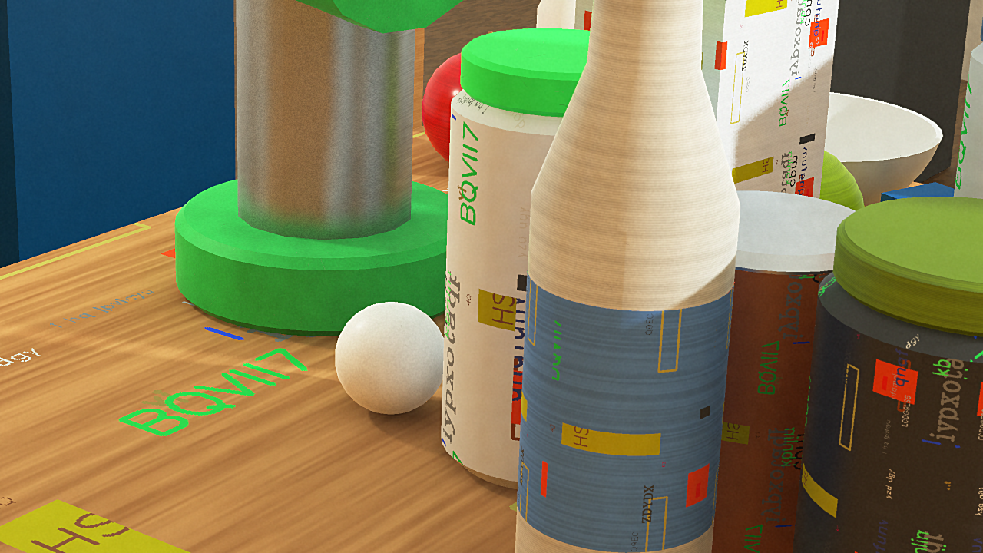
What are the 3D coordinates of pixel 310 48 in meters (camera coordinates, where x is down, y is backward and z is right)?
(-0.094, -0.806, -0.074)

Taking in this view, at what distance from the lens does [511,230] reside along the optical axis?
0.66m

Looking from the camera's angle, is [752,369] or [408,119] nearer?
[752,369]

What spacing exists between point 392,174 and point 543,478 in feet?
0.96

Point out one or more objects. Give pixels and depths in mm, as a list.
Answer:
- ball [390, 358]: 727 mm

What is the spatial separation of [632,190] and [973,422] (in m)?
0.11

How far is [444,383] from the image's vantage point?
70.6 centimetres

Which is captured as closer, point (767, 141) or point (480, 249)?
point (480, 249)

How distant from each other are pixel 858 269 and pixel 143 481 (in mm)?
283

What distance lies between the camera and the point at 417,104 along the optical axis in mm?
3006

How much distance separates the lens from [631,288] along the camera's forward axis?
540mm

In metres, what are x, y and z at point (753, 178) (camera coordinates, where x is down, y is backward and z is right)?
(-0.037, -0.740, 0.099)

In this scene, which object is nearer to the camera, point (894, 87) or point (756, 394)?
point (756, 394)

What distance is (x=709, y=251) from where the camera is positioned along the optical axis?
0.54 m

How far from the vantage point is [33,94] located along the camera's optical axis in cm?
232.4

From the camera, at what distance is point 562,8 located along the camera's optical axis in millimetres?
1066

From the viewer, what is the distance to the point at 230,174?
2652 millimetres

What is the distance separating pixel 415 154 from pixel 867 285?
1.888 feet
